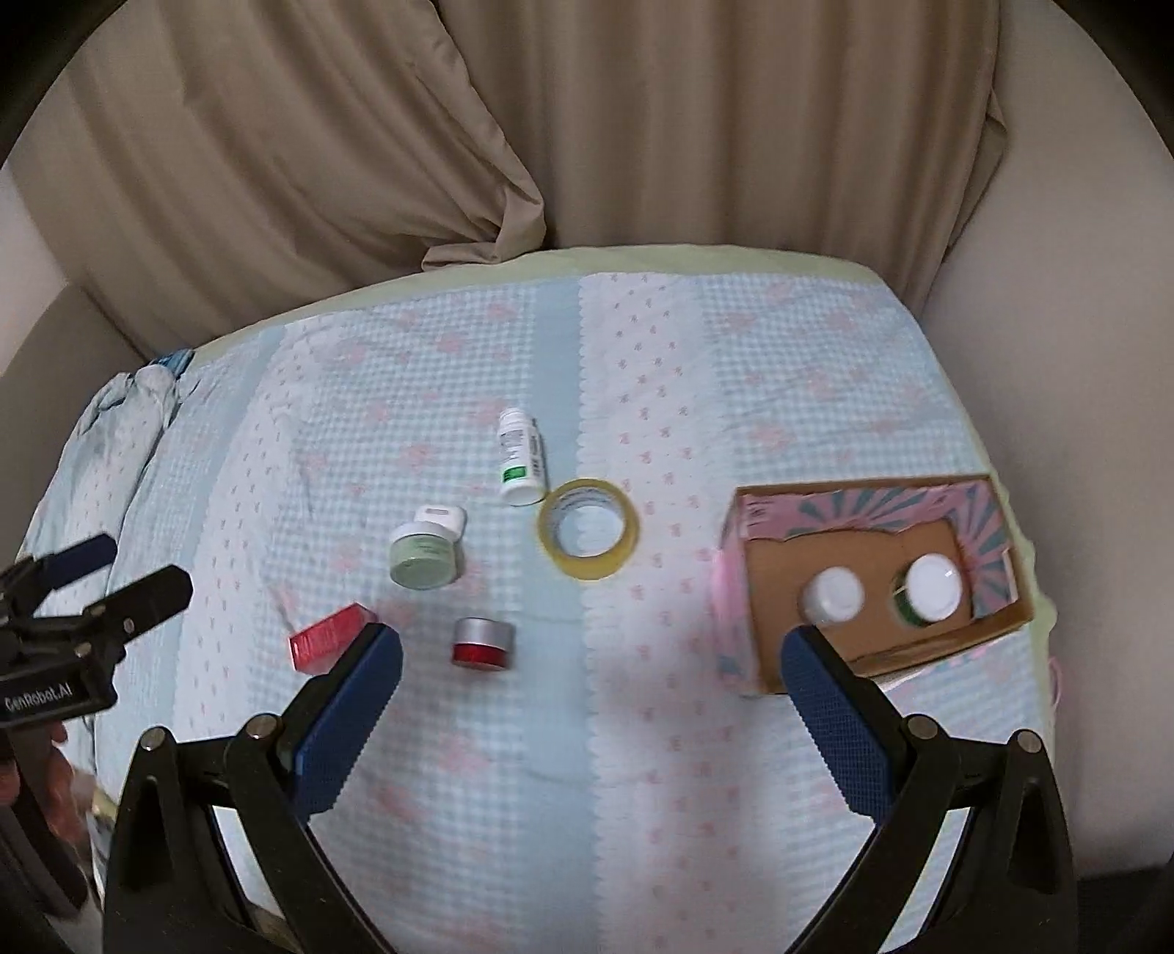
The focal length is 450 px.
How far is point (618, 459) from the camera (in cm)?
48.7
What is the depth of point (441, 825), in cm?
32.0
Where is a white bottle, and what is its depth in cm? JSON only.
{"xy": [523, 466], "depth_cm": 44.7}
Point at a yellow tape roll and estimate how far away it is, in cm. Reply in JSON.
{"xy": [587, 539], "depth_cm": 45.0}
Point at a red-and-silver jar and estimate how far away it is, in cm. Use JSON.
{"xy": [481, 643], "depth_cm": 36.7}
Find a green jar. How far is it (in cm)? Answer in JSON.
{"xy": [424, 555], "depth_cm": 40.1}
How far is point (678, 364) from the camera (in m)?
0.54
